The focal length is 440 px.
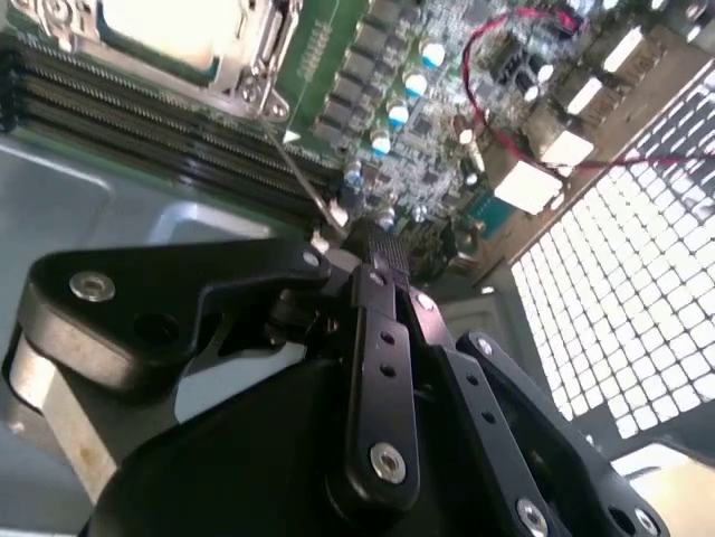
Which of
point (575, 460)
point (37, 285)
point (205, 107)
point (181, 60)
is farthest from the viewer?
point (205, 107)

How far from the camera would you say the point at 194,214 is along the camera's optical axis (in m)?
0.216

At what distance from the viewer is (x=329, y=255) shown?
128mm

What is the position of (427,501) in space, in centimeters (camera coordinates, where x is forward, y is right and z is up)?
(6.7, 1.1, -3.6)

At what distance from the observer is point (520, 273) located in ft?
0.630

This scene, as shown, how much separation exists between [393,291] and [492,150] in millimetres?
105

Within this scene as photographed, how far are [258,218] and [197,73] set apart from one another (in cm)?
7.7

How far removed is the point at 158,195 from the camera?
0.689 feet

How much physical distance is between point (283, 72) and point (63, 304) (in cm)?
13.7

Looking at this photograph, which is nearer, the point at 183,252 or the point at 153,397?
the point at 153,397

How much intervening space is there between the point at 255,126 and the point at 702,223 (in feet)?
0.536

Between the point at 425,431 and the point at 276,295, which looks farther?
the point at 276,295

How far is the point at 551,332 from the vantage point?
16.4 cm

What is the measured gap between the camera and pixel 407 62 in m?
0.170

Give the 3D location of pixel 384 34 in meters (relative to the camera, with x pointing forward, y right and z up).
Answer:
(0.158, 0.010, 0.084)

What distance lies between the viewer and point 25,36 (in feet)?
0.538

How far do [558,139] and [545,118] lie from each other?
15 millimetres

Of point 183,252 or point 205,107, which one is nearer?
point 183,252

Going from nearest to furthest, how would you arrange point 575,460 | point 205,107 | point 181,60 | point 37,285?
point 37,285, point 575,460, point 181,60, point 205,107

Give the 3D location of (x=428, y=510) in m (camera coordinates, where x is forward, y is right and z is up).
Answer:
(0.066, 0.011, -0.036)

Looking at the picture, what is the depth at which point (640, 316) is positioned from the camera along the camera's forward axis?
0.438 ft

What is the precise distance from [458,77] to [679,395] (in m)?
0.132

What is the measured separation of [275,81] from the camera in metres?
0.173
